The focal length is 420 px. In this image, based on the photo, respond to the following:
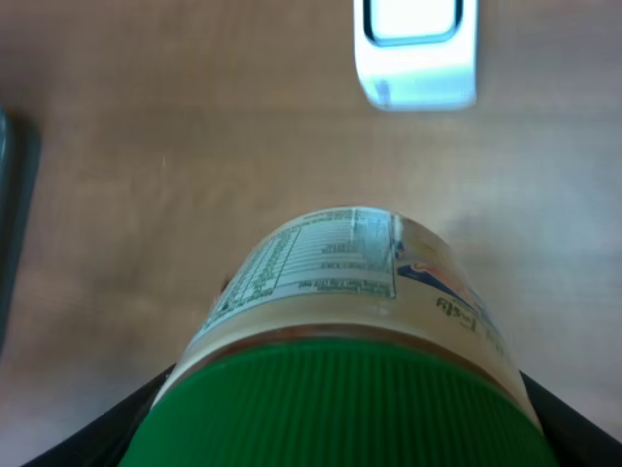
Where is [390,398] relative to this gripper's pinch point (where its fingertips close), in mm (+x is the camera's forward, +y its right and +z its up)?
(-42, 2, 14)

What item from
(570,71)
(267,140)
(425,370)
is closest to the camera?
(425,370)

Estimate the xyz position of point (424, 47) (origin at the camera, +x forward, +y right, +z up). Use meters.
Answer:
(0.290, 0.080, 0.132)

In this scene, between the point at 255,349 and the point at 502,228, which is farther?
the point at 502,228

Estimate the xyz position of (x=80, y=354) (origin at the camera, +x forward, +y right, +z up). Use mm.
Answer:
(493, -256, -136)

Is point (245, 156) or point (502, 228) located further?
point (245, 156)

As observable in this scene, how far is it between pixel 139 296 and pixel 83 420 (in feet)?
0.512

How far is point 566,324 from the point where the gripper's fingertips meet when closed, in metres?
0.269

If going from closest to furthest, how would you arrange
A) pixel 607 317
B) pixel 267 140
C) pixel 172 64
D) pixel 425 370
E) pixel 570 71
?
1. pixel 425 370
2. pixel 607 317
3. pixel 570 71
4. pixel 267 140
5. pixel 172 64

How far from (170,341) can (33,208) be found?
0.876 feet

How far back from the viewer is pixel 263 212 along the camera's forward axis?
1.341 ft

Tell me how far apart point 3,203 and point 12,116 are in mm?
140

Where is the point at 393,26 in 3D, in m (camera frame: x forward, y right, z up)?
(0.296, 0.059, 0.149)

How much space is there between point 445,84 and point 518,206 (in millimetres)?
109

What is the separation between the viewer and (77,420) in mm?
487

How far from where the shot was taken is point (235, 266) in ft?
1.367

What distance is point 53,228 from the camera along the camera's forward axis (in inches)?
20.82

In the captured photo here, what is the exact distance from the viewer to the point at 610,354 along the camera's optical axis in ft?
0.915

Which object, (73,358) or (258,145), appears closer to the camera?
(258,145)

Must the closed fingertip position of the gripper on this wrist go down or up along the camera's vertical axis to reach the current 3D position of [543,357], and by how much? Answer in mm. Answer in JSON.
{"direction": "down", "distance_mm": 58}

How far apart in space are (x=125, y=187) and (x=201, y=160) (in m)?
0.105

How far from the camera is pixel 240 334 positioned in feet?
0.222

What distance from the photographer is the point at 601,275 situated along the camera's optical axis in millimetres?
285

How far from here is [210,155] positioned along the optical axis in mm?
441

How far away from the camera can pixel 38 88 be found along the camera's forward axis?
1.851 ft

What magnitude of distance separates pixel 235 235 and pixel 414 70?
8.90 inches

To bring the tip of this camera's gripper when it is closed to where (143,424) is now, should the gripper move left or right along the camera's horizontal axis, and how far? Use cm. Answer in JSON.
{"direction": "left", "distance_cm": 3.4}
